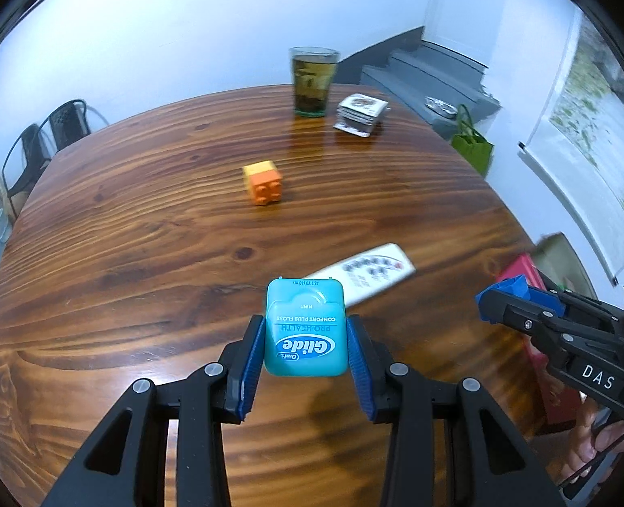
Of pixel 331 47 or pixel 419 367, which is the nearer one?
pixel 419 367

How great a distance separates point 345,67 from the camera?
1457 mm

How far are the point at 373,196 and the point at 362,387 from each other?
25.9cm

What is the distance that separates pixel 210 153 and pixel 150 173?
3.95 inches

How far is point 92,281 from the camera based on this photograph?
0.650 feet

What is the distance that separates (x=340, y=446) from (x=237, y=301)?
149 millimetres

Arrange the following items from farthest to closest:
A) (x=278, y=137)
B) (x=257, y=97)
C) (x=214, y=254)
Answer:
(x=257, y=97) > (x=278, y=137) > (x=214, y=254)

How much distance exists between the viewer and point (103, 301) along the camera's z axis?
0.619 feet

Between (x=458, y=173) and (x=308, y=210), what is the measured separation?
29.5 centimetres

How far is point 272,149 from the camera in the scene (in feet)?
1.140

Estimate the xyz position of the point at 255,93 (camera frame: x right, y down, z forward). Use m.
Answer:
(-0.131, -0.385, 0.496)

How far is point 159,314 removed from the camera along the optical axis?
19.2cm

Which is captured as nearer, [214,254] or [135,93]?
[214,254]

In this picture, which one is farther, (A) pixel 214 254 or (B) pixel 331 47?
(B) pixel 331 47

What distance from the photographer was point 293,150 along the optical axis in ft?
1.139

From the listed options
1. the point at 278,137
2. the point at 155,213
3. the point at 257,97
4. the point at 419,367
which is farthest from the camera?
the point at 257,97

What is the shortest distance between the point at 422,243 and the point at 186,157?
0.356m

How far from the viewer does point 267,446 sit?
0.463 feet

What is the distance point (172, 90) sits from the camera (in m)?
1.271

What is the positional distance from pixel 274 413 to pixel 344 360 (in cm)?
9.6

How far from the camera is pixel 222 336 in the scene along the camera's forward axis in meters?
0.189

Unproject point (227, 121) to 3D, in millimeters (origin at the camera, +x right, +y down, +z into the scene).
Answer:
(-156, -249, 400)

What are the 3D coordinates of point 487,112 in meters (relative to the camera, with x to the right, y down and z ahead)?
(0.949, -0.758, 0.922)
